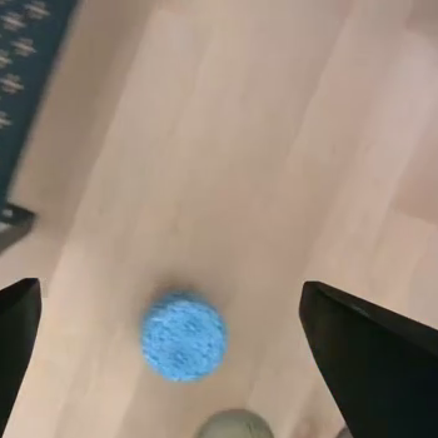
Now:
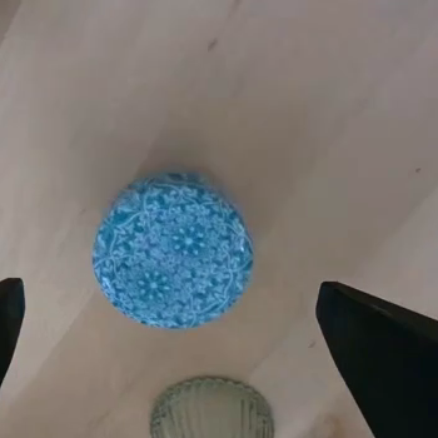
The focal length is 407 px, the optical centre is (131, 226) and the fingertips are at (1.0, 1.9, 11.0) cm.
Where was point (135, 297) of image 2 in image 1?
[170, 365]
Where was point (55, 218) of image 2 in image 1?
[111, 331]
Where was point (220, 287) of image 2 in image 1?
[215, 348]
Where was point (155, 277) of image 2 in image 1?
[178, 351]
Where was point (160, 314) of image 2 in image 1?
[186, 372]
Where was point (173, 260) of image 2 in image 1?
[186, 340]
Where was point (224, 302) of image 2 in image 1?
[219, 356]
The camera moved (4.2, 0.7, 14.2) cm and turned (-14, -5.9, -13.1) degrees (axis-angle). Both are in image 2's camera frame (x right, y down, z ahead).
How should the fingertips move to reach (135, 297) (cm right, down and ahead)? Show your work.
Same point in image 1: (170, 365)
Lens distortion: small
Without the rotation = (170, 365) rotated by (14, 5.9, 13.1) degrees = (189, 272)
Shift in x = 189 - 135 = 54 px
Pixels from centre = 189 - 131 = 58 px
Depth = (focal length × move right - pixels from centre × move ahead) / shift = (407 × 4.2 - 58 × 14.2) / 54 = (1709.4 - 823.6) / 54 = 885.8 / 54 = 16.4 cm
Right of the camera = (x - centre x) × depth / focal length = (135 - 131) × 16.4 / 407 = 0.2 cm
Down from the camera = (y - centre y) × depth / focal length = (297 - 226) × 16.4 / 407 = 2.9 cm
From the fingertips = (right, down, depth) - fingertips = (0.2, 2.9, 16.4) - (1.0, 1.9, 11.0) = (-0.8, 1.0, 5.4) cm
Is that point where the fingertips would close? no
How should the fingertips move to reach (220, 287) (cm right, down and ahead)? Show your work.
Same point in image 1: (215, 348)
Lens distortion: small, but there's too little parallax to triangulate reliably
Estimated depth ≈ 15.5 cm
Right of the camera = (x - centre x) × depth / focal length = (220 - 131) × 15.5 / 407 = 3.4 cm
Down from the camera = (y - centre y) × depth / focal length = (287 - 226) × 15.5 / 407 = 2.3 cm
From the fingertips = (right, down, depth) - fingertips = (3.4, 2.3, 15.5) - (1.0, 1.9, 11.0) = (2.4, 0.4, 4.5) cm
Is that point where the fingertips would close? no
